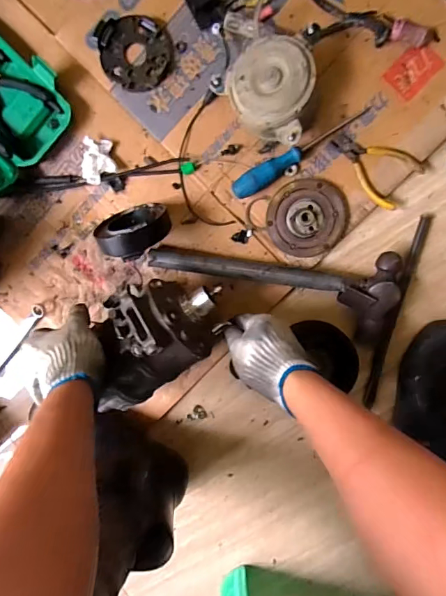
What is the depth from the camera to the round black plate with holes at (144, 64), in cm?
53.4
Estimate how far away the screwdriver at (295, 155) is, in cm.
52.2
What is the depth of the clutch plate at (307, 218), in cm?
54.2
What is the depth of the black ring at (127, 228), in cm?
52.7
